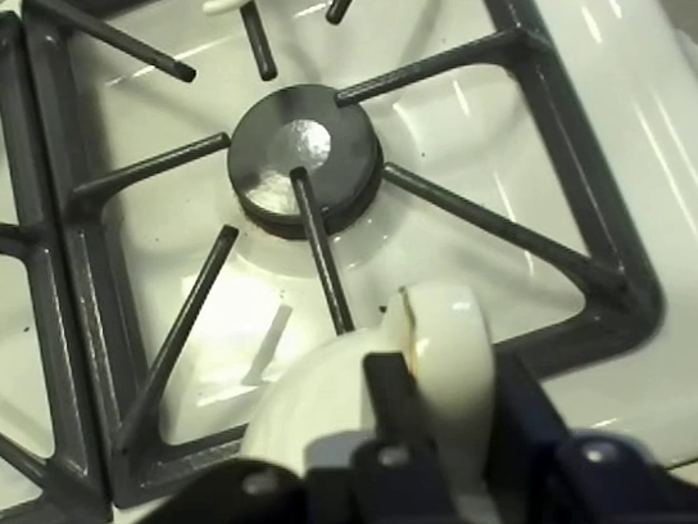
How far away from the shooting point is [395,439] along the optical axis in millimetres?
133

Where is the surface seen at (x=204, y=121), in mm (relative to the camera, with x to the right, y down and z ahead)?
(-72, -69, 464)

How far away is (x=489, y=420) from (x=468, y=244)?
252 mm

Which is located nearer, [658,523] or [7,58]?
[658,523]

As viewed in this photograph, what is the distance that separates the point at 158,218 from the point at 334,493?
34.0 centimetres

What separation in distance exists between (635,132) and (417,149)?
92 millimetres

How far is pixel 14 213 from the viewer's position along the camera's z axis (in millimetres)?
458

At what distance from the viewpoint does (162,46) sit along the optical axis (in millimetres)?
483

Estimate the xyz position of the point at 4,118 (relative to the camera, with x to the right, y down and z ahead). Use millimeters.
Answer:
(-173, -72, 465)

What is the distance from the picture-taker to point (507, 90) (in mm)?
426

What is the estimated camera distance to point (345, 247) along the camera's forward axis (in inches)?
16.66

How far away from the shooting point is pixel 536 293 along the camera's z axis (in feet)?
1.27

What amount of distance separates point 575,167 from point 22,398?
264 millimetres

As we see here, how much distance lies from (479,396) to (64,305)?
0.30m

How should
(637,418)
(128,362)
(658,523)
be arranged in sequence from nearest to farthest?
(658,523), (637,418), (128,362)

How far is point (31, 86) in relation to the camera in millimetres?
471

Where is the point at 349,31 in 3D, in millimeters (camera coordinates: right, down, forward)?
(0, -110, 459)

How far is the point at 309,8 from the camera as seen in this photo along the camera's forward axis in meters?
0.47

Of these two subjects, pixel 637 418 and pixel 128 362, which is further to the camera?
pixel 128 362

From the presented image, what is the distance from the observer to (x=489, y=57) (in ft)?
1.39

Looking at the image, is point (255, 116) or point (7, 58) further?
point (7, 58)

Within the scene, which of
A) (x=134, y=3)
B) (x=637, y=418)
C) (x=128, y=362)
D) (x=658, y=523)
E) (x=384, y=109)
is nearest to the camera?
(x=658, y=523)

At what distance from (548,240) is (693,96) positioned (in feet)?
0.29
